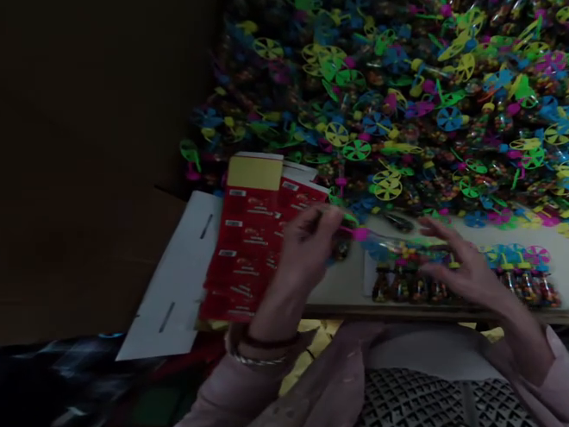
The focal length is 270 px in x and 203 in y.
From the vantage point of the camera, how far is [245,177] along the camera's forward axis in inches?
19.24

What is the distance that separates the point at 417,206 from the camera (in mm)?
407

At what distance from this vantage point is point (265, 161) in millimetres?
474

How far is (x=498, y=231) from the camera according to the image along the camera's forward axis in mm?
386

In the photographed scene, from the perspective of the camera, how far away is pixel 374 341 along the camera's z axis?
14.17 inches

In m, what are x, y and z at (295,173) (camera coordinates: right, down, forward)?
(0.021, -0.082, 0.468)

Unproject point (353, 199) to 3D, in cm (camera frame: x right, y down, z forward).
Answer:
(11.4, -3.3, 46.2)

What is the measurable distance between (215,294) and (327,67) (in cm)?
48.4

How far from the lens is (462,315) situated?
34.5cm

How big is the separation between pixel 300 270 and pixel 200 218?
27.3 centimetres

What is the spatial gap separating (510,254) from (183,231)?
0.514m

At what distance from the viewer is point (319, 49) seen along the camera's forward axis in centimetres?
45.3

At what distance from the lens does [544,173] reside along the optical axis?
0.346 meters

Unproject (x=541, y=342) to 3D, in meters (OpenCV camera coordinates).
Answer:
(0.260, 0.180, 0.203)

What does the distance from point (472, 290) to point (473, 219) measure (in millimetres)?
233

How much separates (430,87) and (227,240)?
0.440 meters

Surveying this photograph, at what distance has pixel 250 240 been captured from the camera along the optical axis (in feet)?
1.581

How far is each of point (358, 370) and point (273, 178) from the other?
14.27 inches
